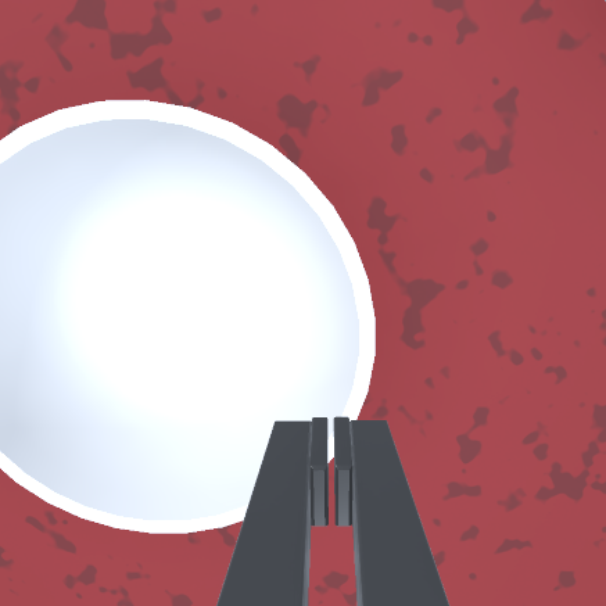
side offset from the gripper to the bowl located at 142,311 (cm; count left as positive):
4.2
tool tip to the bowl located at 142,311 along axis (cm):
4.6
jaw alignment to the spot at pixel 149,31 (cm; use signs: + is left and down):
(3.7, -6.3)
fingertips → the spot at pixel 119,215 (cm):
7.0
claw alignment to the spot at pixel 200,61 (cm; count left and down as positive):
(2.7, -5.8)
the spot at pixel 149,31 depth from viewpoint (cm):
12.8
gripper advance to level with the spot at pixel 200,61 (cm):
5.3
